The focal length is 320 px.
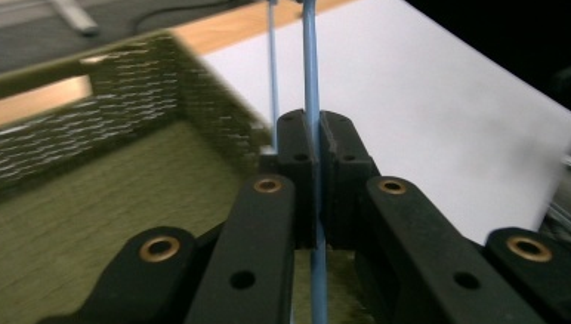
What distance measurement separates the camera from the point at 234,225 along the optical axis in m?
0.066

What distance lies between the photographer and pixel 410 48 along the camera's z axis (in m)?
0.620

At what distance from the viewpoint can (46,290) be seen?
0.269 meters

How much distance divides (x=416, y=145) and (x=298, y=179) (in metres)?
0.421

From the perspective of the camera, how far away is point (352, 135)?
99 millimetres

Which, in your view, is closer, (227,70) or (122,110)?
(122,110)

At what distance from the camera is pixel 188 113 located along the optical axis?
0.386 meters

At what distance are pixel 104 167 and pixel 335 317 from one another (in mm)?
277

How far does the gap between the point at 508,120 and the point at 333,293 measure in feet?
1.547

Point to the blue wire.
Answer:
[309, 73]

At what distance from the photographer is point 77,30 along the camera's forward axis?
1.233 meters

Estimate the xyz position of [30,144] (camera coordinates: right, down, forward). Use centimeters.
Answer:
(-23.4, -1.6, 29.8)

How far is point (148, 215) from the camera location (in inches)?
12.49

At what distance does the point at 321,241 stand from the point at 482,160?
48.1 cm

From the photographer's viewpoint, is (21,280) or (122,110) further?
(122,110)

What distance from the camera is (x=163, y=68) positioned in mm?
349

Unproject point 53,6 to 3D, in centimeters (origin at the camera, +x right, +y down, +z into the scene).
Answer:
(-90.7, -60.8, 128.4)

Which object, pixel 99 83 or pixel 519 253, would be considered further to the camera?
pixel 99 83
